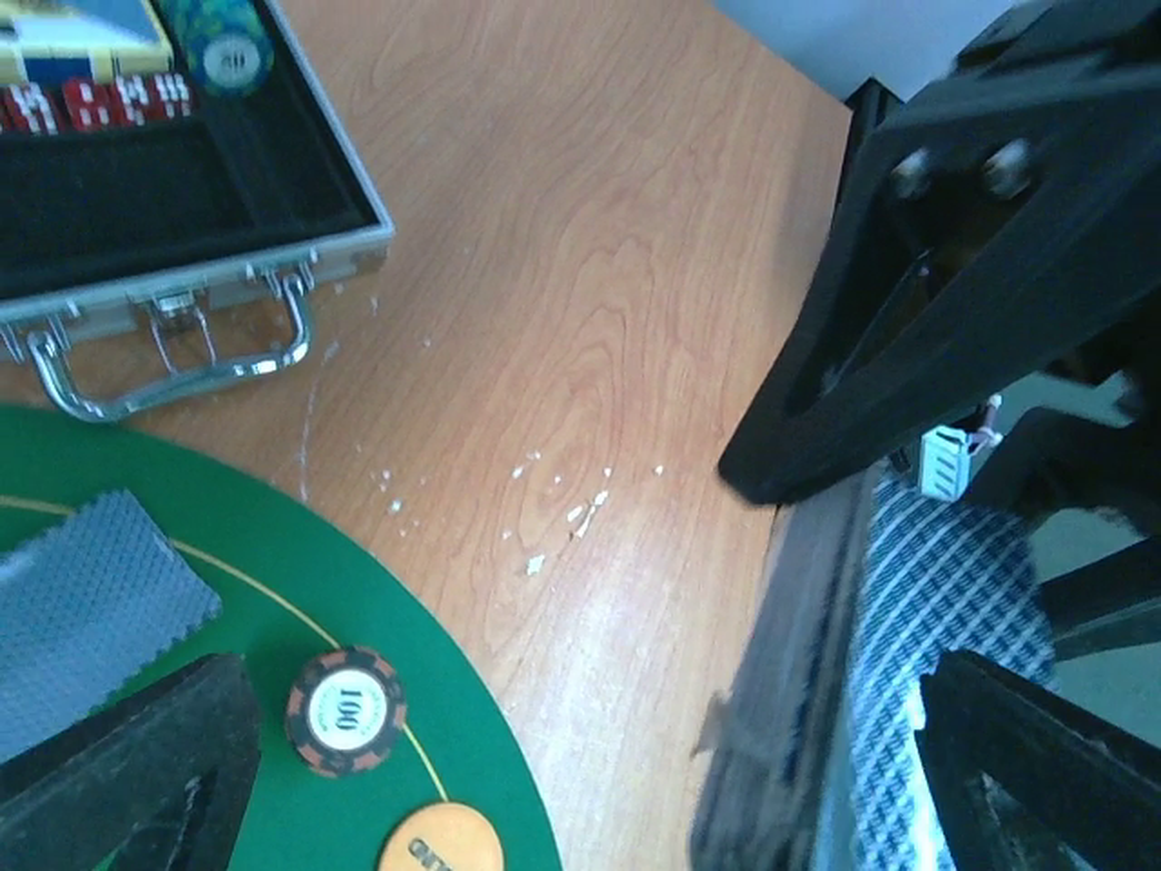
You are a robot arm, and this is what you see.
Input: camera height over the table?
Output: 0.312 meters
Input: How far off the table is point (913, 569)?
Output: 0.232 meters
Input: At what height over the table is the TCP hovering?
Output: 0.221 meters
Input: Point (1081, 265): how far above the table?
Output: 0.273 meters
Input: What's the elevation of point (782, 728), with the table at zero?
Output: 0.242 meters
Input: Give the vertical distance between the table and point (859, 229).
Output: 0.242 meters
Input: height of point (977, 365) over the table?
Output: 0.258 meters
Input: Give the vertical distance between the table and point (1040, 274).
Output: 0.270 meters
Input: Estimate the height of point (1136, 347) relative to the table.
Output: 0.250 meters
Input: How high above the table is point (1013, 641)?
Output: 0.232 meters
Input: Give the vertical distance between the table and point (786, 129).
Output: 0.000 meters
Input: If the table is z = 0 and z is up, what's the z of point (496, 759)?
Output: 0.000 meters
